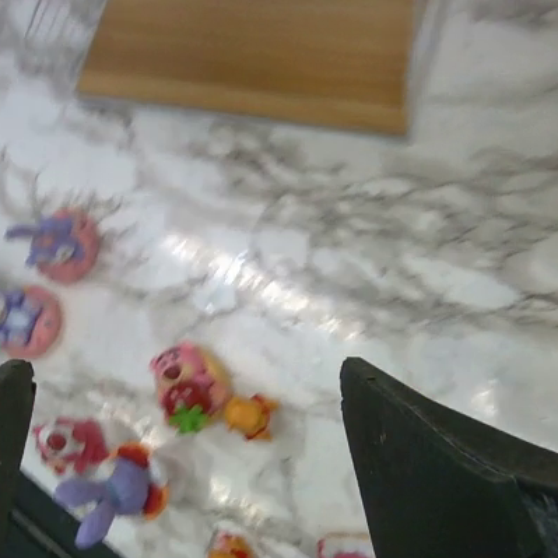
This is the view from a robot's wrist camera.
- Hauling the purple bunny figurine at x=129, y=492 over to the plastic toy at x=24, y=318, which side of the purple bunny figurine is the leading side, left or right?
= left
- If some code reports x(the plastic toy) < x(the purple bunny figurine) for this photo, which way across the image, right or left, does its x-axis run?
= right
